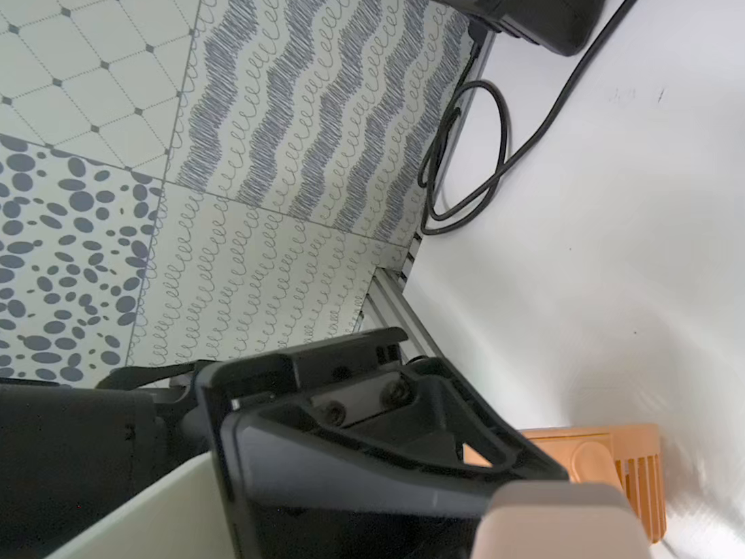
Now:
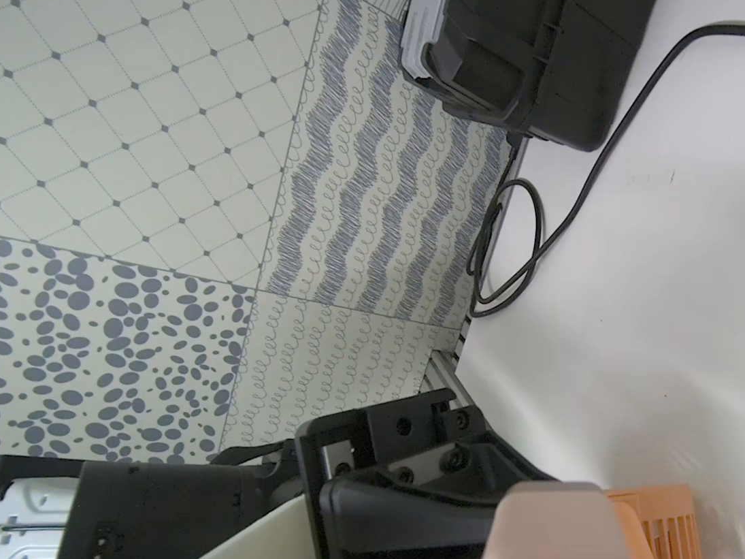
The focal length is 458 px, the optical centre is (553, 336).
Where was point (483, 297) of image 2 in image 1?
[436, 213]
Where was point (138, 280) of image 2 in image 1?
[1, 154]
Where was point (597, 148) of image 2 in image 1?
[577, 53]
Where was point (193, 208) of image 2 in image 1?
[72, 68]
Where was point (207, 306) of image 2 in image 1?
[100, 195]
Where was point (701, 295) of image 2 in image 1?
[682, 229]
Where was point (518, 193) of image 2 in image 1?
[480, 97]
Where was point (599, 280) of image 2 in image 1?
[570, 204]
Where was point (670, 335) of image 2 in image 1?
[645, 269]
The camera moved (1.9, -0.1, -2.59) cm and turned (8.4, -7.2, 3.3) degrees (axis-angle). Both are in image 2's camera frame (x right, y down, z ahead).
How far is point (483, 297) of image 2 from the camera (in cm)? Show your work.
Same point in image 1: (436, 213)
Lens distortion: small, but non-square pixels can throw off triangulation
Depth by eye: about 64.7 cm
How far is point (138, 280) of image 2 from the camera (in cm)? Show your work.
Same point in image 1: (1, 154)
Lens distortion: small, but non-square pixels can throw off triangulation
Depth by eye: about 53.2 cm
